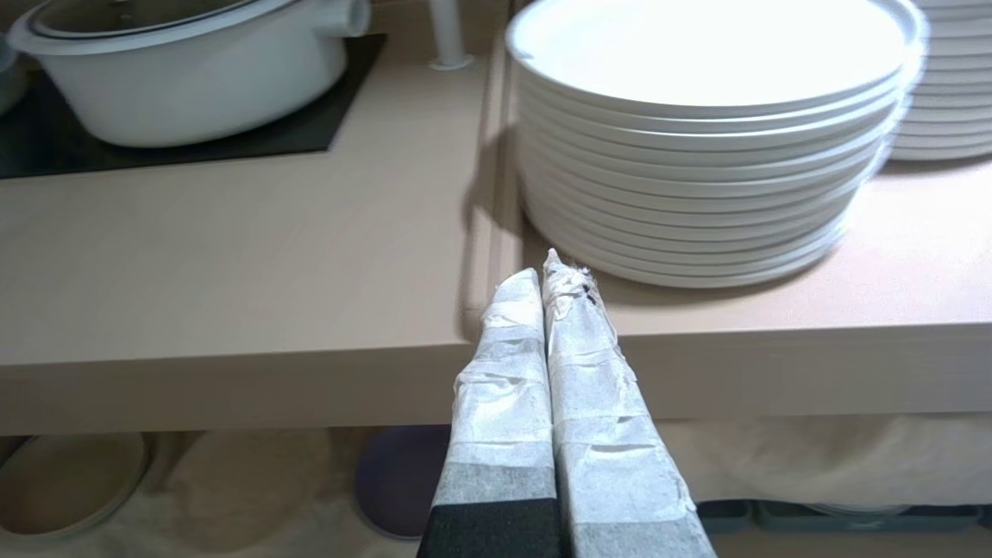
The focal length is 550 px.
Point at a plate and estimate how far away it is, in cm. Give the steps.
Pixel: (790, 54)
Edge pixels: (514, 59), (912, 59)
Apparent size = 912 − 514 = 398 px
Physical size ≈ 20.9 cm
Distance from the camera = focal length × physical size ÷ apparent size = 550 × 20.9 ÷ 398 = 28.9 cm
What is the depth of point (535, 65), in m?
0.313
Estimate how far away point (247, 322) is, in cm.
37.9
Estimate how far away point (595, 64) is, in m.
0.307
